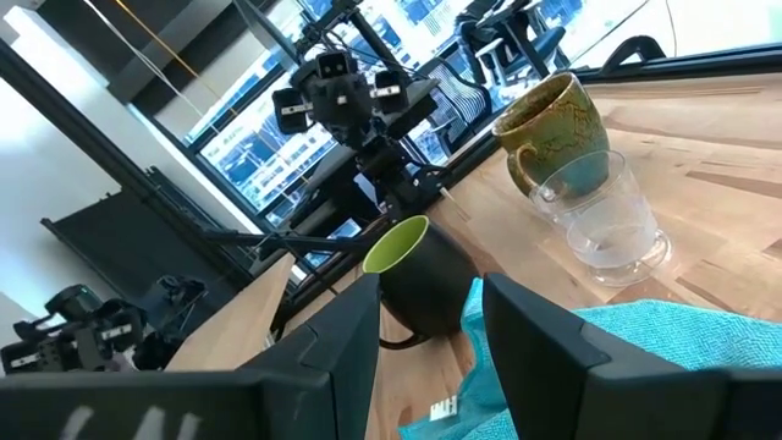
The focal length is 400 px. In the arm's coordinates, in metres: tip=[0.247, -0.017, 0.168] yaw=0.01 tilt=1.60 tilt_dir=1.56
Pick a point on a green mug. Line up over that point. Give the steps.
Green mug: pixel (416, 287)
Going straight down, the gripper lands: below the image
Error right in the image ≈ -0.074 m
Error up in the image ≈ 0.233 m
Image right, in the arm's axes = (cos(yaw), sin(yaw)) = (cos(0.01), sin(0.01)) = (1.000, 0.010)
Image up, in the arm's axes = (-sin(yaw), cos(yaw)) = (-0.010, 1.000)
Move = error right · image right + error up · image up = -0.074 · (1.000, 0.010) + 0.233 · (-0.010, 1.000) = (-0.076, 0.232) m
New position = tip + move = (0.247, -0.017) + (-0.076, 0.232) = (0.171, 0.215) m
Distance to move = √((-0.076)² + 0.232²) = 0.244 m
Already lined up (within 0.02 m)? 0.244 ≥ 0.02, so no
